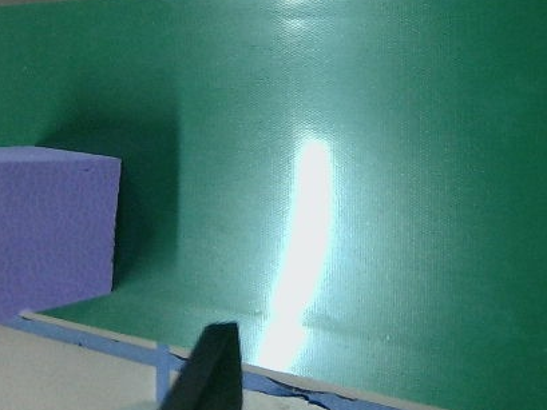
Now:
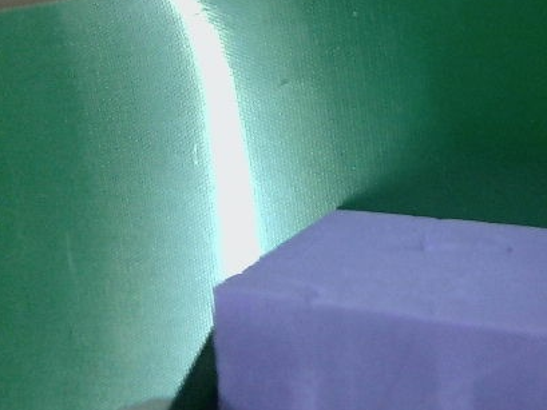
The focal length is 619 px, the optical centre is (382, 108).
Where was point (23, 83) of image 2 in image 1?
[236, 45]
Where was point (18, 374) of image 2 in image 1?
[197, 275]
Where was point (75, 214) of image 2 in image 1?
[262, 151]
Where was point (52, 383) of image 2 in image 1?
[224, 285]
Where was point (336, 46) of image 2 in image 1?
[493, 36]
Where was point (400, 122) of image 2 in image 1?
[538, 101]
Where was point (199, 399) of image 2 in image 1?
on the gripper
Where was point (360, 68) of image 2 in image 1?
[510, 56]
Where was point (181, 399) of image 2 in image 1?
on the gripper
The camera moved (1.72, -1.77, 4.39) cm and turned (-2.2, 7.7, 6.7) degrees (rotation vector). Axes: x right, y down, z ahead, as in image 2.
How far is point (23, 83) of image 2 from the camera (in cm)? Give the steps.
Match in image 1: (236, 45)
Lens distortion: small
Corrected for the turn = (236, 45) rotated by (2.2, -7.7, -6.7) degrees = (136, 41)
Parallax in x = 136 - 23 = 113 px
Pixels from centre = 136 - 382 = -246 px
Depth = (focal length * move right - pixels from centre * move ahead) / parallax = (619 * 1.72 - (-246) * 4.39) / 113 = (1064.68 - (-1079.94)) / 113 = 2144.62 / 113 = 19.0 cm
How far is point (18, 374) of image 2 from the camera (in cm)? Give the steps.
Match in image 1: (197, 275)
Lens distortion: small
Corrected for the turn = (197, 275) rotated by (2.2, -7.7, -6.7) degrees = (125, 283)
Parallax in x = 125 - 18 = 107 px
Pixels from centre = 125 - 382 = -257 px
Depth = (focal length * move right - pixels from centre * move ahead) / parallax = (619 * 1.72 - (-257) * 4.39) / 107 = (1064.68 - (-1128.23)) / 107 = 2192.91 / 107 = 20.5 cm
